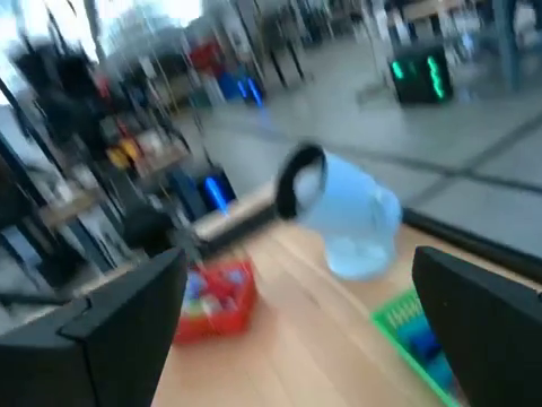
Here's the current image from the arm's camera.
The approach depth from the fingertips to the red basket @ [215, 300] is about 34.1 cm.
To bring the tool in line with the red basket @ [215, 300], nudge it left.
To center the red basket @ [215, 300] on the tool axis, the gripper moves 8.9 cm left and 25.8 cm down.
